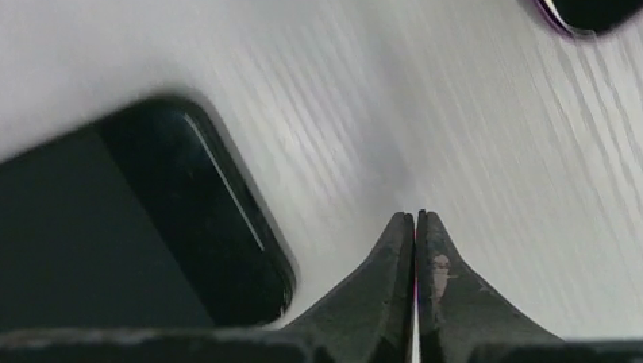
> Judge whether the surface at 562,169 lies more than 400 millimetres away from the camera.
A. Yes B. No
B
> In terms of distance to the camera, which is greater: the surface at 462,178 or the surface at 496,301?
A. the surface at 496,301 B. the surface at 462,178
B
> distance camera the surface at 30,6
A. 249 millimetres B. 158 millimetres C. 100 millimetres
B
> Depth reading at the surface at 532,30?
A. 137 millimetres B. 89 millimetres
A
